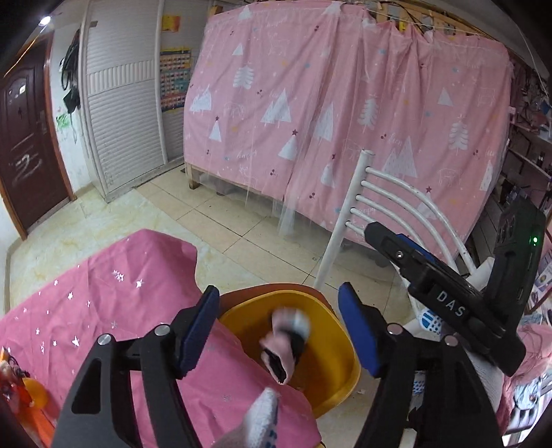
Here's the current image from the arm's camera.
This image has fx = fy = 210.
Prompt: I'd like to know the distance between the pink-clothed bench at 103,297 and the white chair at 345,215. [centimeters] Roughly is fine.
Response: 50 centimeters

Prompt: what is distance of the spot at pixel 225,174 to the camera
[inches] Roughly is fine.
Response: 56 inches

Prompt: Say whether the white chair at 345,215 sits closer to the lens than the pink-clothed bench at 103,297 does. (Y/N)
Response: N

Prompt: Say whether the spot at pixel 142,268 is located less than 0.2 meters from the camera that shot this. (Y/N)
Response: N

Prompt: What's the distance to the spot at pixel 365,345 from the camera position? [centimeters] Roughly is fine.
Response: 8 centimeters

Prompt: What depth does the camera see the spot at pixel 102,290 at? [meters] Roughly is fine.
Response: 0.20 meters

